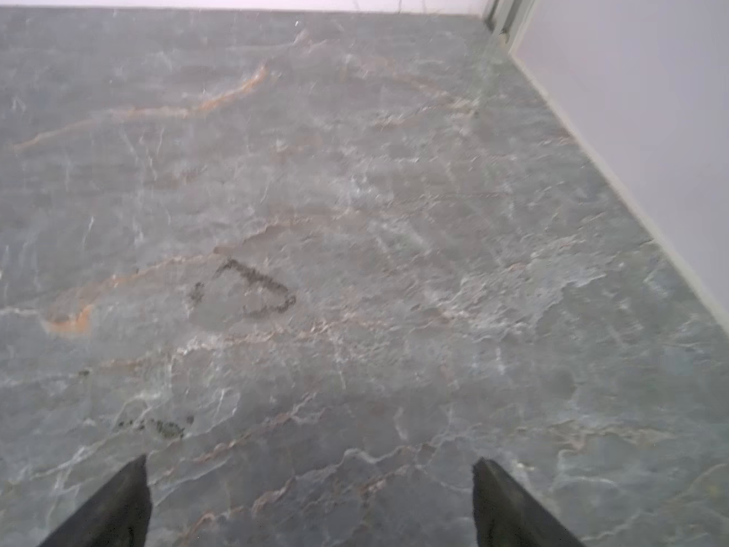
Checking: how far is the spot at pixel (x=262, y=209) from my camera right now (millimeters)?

200 mm.

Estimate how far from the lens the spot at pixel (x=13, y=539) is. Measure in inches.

4.1 in.

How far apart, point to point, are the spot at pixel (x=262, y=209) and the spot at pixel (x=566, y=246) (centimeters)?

16.8 cm.

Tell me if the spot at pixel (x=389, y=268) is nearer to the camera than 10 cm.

Nope.

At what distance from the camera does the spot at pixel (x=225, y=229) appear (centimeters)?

18.8 cm.

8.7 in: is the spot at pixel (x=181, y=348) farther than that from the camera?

Nope.

